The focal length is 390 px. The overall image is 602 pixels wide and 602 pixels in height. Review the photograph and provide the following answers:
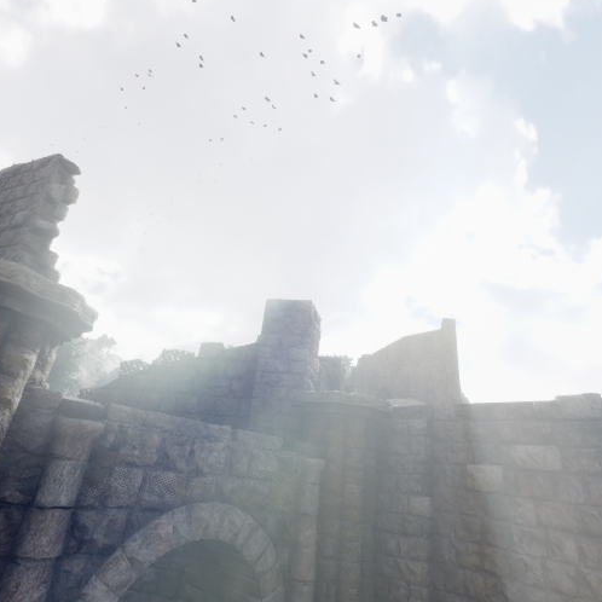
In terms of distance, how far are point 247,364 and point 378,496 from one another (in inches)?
175

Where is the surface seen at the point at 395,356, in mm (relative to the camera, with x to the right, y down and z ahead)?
(10369, 6008, 42542)

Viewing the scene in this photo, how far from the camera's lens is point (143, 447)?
5556 millimetres

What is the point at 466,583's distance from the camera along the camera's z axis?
692 cm

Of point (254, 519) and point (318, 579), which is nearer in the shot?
point (254, 519)

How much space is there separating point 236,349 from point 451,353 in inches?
1411

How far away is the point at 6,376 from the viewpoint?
14.1 ft

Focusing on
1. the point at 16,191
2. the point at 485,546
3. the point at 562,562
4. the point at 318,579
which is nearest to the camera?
the point at 562,562

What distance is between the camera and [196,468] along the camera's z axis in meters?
6.12

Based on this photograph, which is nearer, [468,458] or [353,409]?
[468,458]

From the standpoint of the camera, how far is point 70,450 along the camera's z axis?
15.5 feet

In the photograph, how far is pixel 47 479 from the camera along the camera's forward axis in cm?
457

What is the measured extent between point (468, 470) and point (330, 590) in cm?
335

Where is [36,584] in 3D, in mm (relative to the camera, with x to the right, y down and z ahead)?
(-2815, 3021, 4271)

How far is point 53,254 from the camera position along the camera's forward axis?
24.3 ft

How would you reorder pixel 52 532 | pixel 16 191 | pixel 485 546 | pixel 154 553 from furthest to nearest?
pixel 16 191, pixel 485 546, pixel 154 553, pixel 52 532

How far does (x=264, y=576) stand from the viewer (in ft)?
21.3

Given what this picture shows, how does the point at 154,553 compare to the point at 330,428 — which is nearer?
the point at 154,553

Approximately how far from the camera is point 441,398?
131ft

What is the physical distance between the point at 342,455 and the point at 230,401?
3.35 meters

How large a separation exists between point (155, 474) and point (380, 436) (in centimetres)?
506

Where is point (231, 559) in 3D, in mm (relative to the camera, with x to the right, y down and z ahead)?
(-1169, 4344, 6725)

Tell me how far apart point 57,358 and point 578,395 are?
128 feet
